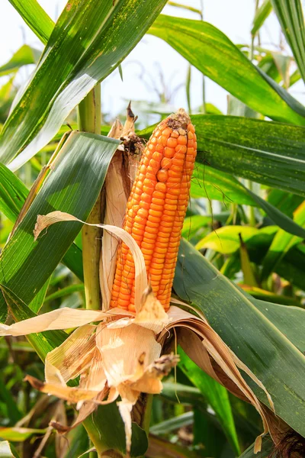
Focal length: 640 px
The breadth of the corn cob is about 4.8cm.
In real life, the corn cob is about 17.0cm long.
